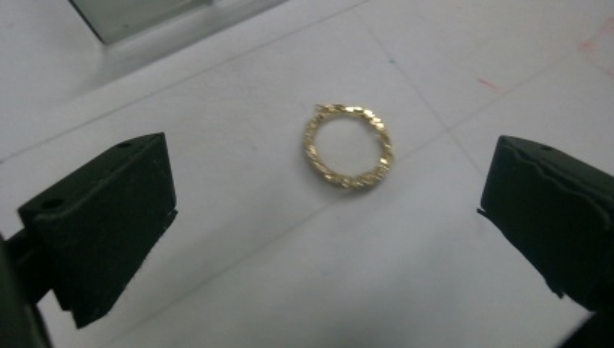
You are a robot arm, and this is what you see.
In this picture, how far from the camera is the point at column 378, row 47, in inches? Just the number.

7.1

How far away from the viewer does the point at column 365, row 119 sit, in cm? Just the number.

16.3

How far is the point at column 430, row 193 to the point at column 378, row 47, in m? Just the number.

0.088

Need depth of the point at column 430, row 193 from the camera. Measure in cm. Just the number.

15.5

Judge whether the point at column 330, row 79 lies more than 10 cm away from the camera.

yes

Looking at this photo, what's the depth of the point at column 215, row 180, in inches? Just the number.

5.7

